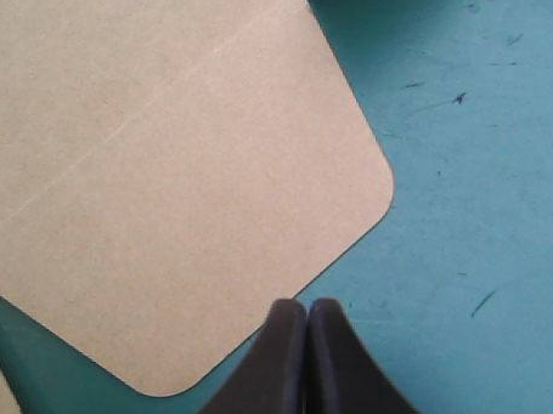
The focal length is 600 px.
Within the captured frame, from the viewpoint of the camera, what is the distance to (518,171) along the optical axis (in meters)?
0.22

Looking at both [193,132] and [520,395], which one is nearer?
[520,395]

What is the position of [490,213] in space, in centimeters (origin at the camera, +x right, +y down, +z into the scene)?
(7.8, 0.2, 21.7)

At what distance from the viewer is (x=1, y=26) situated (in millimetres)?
270

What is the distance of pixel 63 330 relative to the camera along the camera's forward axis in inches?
8.94

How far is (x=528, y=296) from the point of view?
0.681 feet

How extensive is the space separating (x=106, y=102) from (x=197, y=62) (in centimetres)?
4.1

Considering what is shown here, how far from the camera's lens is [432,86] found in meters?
0.23

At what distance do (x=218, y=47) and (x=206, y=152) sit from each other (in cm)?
4.7

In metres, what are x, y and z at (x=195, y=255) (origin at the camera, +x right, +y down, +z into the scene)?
(-0.031, 0.018, 0.228)

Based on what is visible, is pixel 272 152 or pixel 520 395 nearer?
pixel 520 395

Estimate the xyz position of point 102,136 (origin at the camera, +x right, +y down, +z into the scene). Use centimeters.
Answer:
(-7.1, -2.9, 24.7)

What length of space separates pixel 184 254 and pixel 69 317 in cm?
4.7

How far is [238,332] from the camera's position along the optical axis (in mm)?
218

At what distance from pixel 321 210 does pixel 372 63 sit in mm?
65

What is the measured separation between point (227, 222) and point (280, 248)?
0.02 metres

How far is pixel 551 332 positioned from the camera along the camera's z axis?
20.4cm

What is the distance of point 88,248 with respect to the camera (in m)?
0.23

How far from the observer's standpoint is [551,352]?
0.663 feet

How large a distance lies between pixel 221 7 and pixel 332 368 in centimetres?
20.0
